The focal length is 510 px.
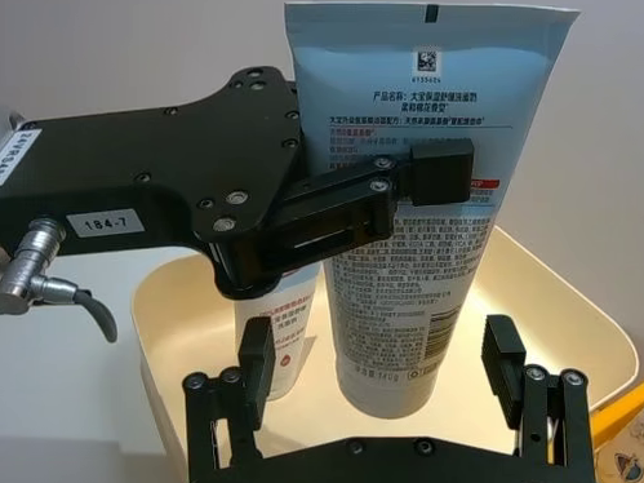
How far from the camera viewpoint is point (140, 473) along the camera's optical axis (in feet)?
1.148

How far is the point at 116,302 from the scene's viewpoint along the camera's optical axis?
47.0 centimetres

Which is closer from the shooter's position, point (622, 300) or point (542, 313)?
point (622, 300)

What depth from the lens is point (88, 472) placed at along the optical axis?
1.147 ft

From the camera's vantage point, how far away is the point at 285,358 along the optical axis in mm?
375

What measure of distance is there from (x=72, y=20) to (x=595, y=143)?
537mm

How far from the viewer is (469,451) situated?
0.387 ft

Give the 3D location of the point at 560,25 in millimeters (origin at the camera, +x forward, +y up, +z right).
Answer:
(120, 53, 59)

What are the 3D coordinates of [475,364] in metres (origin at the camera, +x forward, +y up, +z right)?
(0.459, -0.113, 0.141)

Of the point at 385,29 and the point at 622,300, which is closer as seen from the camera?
the point at 385,29

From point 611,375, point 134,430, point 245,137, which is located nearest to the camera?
point 245,137

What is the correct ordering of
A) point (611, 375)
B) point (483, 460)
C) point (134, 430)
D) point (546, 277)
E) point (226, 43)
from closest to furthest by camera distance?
1. point (483, 460)
2. point (134, 430)
3. point (611, 375)
4. point (546, 277)
5. point (226, 43)

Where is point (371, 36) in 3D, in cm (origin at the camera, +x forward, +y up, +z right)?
(12.3, 5.0, 1.2)

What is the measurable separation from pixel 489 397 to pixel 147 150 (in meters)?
0.382

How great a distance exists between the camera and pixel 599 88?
382 mm

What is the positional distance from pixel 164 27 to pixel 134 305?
1.231 feet

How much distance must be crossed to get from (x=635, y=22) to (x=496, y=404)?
0.317 meters

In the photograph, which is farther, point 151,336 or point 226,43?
point 226,43

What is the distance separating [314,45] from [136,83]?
570 millimetres

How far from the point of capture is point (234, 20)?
64.1cm

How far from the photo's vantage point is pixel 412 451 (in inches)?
4.69

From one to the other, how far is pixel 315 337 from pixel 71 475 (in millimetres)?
209

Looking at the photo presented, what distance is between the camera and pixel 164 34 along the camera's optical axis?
60.6 centimetres
